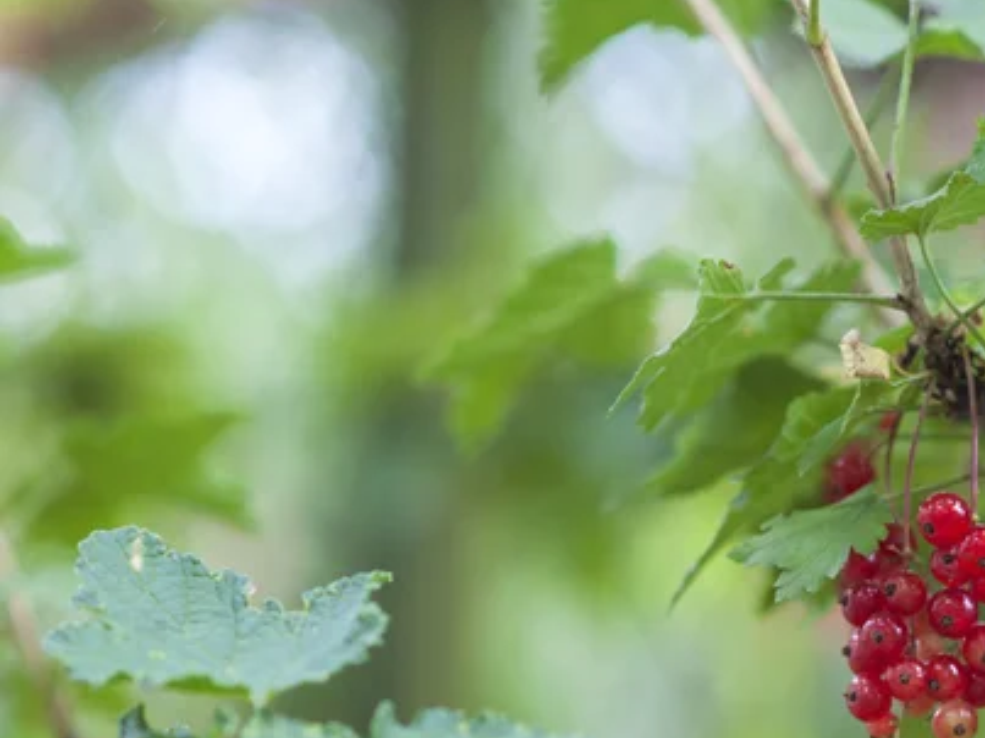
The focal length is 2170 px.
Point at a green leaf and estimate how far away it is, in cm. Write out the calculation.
Location: (206, 624)
Endpoints: (59, 626), (380, 641)
Size in pixels = √((380 − 59)² + (641 − 626)²) = 321 px
Actual size ≈ 5.6 cm
Distance = focal length × actual size ÷ size in pixels = 2170 × 5.6 ÷ 321 = 37.9 cm
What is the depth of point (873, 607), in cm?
43.6
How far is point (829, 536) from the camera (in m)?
0.427
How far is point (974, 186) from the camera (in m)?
0.418
